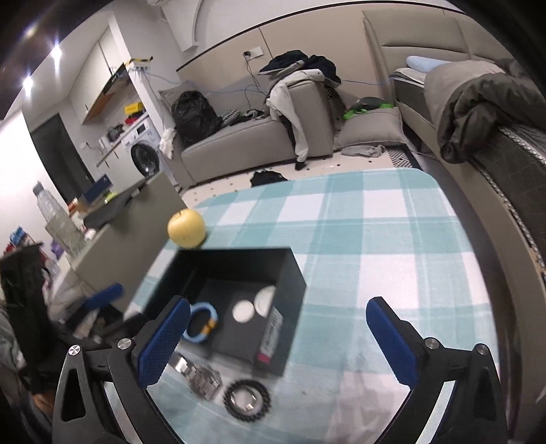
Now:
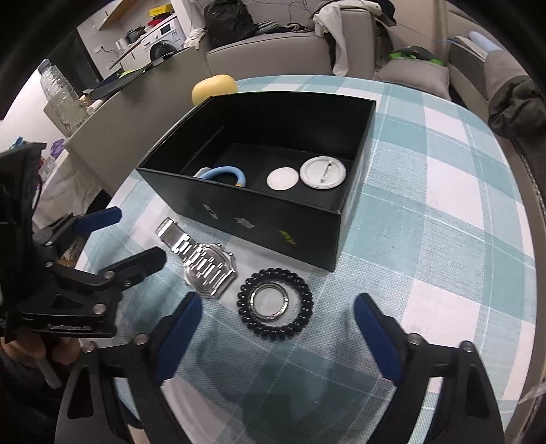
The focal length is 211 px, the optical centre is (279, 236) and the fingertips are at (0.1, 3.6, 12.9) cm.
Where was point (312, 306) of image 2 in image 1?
[270, 401]
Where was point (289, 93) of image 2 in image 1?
[231, 250]
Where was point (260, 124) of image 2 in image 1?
[220, 268]
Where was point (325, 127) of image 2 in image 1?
[264, 268]
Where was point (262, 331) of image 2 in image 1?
[242, 418]
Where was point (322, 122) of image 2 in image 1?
[260, 266]
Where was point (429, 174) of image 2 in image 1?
[362, 274]
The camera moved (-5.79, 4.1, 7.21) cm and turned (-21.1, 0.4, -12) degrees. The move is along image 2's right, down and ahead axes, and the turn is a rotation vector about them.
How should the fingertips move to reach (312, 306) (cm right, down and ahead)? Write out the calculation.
Same point in image 1: (270, 401)
Lens distortion: too large to triangulate
Depth by eye ≈ 13.1 cm
Right of the camera ≈ 2.2 cm
Down from the camera ≈ 4.6 cm
From the fingertips = (right, down, depth) - fingertips = (2.2, 4.6, 13.1) - (0.1, 3.6, 12.9) = (2.1, 1.0, 0.2) cm
Would the fingertips close on that exact spot? maybe
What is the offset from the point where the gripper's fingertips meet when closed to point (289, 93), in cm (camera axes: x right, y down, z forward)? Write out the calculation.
Same point in image 1: (231, 250)
Lens distortion: too large to triangulate
Depth by eye ≈ 15.1 cm
Right of the camera ≈ 0.9 cm
Down from the camera ≈ -12.4 cm
From the fingertips = (right, down, depth) - fingertips = (0.9, -12.4, 15.1) - (0.1, 3.6, 12.9) = (0.8, -16.0, 2.2) cm
Would the fingertips close on that exact spot? no
